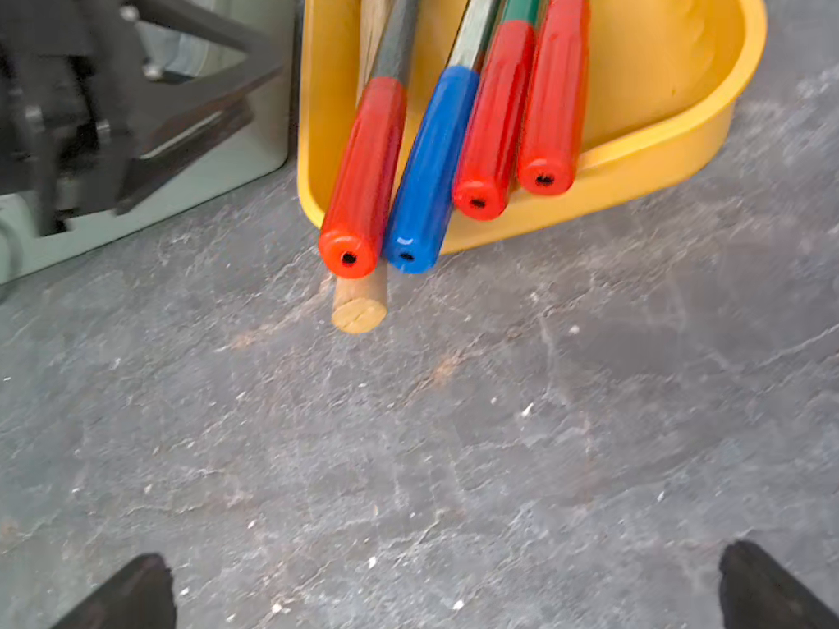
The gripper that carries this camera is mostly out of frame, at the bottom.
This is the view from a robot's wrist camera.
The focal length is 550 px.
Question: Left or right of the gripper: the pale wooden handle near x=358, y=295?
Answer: Left

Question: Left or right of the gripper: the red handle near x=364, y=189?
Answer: Left

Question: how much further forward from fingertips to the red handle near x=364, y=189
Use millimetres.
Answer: 166 mm

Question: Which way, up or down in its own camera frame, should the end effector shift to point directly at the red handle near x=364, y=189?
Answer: Up

